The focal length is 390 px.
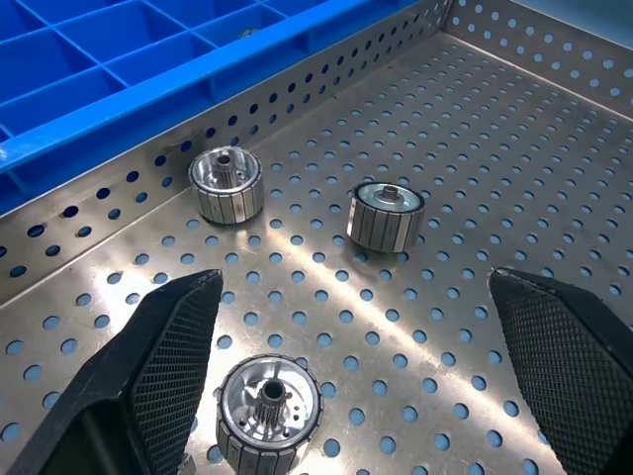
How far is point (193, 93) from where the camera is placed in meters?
0.206

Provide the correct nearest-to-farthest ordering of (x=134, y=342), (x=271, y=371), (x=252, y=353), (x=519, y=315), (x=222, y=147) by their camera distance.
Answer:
(x=134, y=342), (x=519, y=315), (x=271, y=371), (x=252, y=353), (x=222, y=147)

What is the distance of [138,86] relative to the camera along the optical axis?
0.608ft

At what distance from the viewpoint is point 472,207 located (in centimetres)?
25.0

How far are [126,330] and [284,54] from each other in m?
0.217

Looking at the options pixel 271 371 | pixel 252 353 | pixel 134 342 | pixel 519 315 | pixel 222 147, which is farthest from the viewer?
pixel 222 147

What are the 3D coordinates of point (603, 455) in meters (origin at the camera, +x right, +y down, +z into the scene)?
(0.047, 0.035, 0.062)

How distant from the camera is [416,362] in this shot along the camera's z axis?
0.597 feet

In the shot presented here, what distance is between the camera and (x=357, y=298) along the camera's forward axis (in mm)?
200

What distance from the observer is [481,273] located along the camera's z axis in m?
0.218

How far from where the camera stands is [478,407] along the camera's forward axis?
0.172 m

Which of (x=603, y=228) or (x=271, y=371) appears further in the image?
(x=603, y=228)

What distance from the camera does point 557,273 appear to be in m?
0.225

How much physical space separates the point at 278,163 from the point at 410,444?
17.4 cm

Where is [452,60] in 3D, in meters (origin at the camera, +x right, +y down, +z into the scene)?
(0.131, -0.162, 0.359)

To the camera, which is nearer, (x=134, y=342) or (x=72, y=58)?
(x=134, y=342)

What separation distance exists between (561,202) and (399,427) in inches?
7.64

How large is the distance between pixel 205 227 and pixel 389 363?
0.121 metres

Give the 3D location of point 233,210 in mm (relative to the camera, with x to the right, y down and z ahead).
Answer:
(-42, -14, 213)

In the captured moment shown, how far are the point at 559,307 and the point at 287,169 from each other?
196mm

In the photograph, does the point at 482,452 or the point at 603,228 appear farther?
the point at 603,228

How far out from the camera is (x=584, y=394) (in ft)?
0.216

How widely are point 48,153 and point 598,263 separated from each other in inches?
11.66
